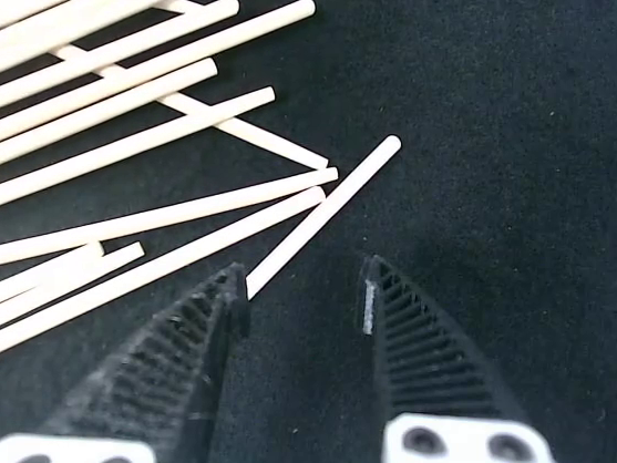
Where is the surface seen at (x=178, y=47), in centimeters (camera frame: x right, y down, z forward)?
(-4.5, -6.4, 17.1)

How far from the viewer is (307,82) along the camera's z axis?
17.5cm

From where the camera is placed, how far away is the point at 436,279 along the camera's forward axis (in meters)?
0.174

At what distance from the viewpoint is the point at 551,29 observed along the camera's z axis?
0.191 meters

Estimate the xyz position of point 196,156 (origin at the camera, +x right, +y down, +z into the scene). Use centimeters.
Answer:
(-3.8, -2.5, 16.7)

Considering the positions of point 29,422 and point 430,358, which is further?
point 29,422

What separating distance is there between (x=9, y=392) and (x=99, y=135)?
8.4 centimetres

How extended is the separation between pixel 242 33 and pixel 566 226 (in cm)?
13.2

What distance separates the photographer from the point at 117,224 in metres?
0.159

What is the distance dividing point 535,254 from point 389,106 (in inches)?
2.85

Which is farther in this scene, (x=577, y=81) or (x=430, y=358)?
(x=577, y=81)

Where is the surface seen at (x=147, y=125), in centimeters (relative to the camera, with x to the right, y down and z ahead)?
(-5.4, -3.6, 16.6)

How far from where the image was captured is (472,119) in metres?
0.183

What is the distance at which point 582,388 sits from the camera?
0.177 m

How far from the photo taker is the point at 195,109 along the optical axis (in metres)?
0.166

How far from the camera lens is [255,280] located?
0.535ft

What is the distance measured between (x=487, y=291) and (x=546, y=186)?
0.144ft

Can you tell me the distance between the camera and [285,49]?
17.5 cm

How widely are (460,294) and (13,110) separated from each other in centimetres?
16.0

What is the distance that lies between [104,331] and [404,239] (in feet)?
0.335

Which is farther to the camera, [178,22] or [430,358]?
[178,22]
